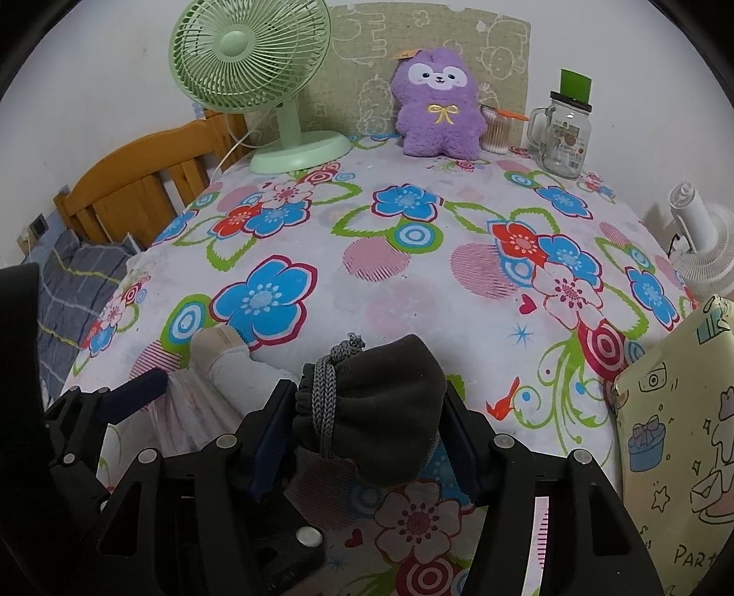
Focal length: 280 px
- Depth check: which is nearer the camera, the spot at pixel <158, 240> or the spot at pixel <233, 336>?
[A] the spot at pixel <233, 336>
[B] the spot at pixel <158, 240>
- A
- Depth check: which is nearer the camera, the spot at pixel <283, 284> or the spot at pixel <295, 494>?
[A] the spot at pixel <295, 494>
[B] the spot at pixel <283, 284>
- A
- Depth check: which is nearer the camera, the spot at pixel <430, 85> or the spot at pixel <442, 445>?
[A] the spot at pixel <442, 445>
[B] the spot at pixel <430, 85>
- A
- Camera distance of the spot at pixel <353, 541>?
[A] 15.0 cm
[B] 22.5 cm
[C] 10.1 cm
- C
